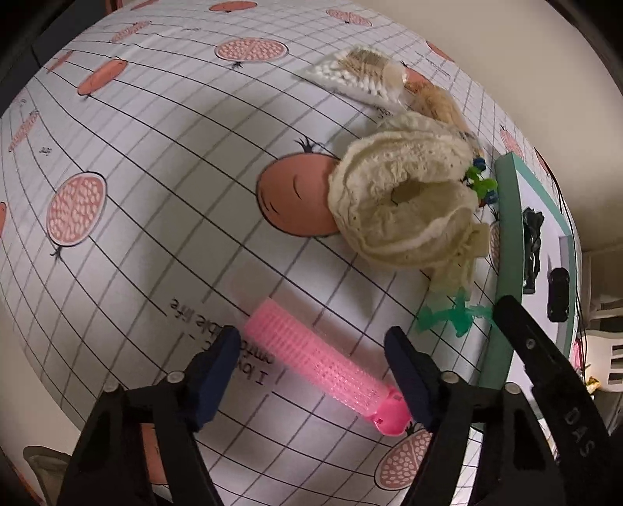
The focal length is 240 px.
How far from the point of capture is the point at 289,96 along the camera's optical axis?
0.147 meters

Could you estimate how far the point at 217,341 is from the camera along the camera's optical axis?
0.296 feet

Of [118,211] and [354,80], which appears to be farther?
[354,80]

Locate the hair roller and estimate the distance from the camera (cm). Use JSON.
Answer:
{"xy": [325, 362], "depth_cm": 10.9}

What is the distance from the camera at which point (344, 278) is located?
0.133m

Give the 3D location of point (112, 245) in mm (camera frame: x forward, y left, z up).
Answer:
(106, 118, 14)

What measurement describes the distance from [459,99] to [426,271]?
0.255 m

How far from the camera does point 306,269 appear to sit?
0.424 ft

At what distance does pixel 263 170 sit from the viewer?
0.133 m

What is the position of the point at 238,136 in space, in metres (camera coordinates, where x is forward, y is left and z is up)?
(0.133, 0.046, 0.085)

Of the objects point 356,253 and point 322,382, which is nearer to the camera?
point 322,382

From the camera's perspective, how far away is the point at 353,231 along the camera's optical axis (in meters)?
0.126

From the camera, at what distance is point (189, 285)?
11.5 cm

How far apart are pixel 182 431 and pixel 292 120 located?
0.177 m

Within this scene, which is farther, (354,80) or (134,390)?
(354,80)

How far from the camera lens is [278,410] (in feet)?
0.372

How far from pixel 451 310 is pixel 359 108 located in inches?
6.57

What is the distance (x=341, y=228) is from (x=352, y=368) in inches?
2.98

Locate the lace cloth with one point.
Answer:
[405,202]
